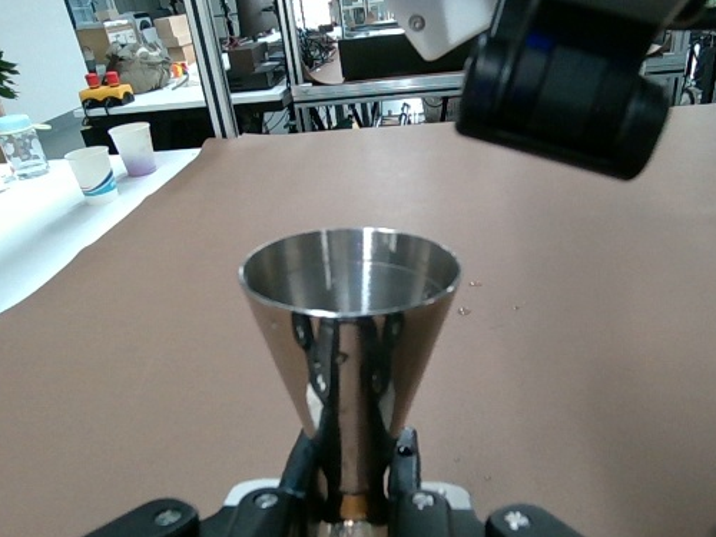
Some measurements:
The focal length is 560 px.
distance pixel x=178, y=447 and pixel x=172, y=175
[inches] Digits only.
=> 29.4
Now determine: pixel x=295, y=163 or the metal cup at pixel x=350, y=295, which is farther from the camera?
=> pixel x=295, y=163
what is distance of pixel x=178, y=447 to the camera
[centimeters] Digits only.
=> 40.9
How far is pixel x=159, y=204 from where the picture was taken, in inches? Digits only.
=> 35.2
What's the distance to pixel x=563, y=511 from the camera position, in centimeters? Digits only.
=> 31.9
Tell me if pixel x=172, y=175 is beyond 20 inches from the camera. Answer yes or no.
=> Yes
